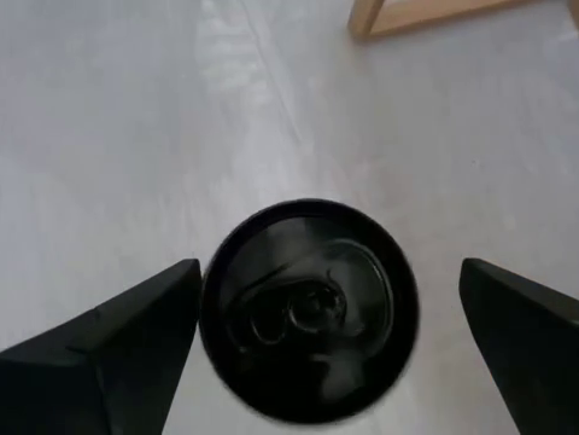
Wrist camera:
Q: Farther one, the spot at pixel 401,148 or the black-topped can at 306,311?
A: spot at pixel 401,148
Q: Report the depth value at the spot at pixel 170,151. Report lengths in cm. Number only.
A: 26.7
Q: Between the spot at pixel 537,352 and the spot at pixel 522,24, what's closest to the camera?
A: spot at pixel 537,352
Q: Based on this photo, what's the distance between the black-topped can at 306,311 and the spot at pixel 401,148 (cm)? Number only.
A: 20.9
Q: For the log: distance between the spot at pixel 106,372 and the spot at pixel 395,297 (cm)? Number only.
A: 7.1
